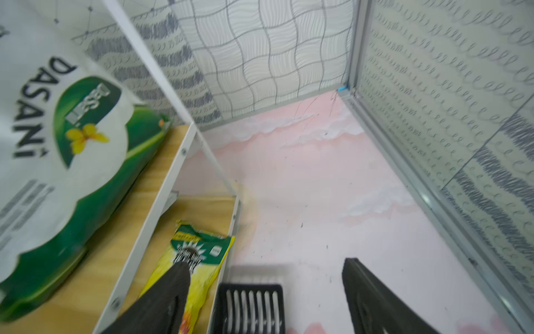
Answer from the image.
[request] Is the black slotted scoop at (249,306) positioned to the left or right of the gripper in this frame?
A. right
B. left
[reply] B.
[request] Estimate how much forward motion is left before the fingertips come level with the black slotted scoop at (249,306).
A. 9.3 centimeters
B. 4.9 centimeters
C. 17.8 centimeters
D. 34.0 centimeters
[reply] A.
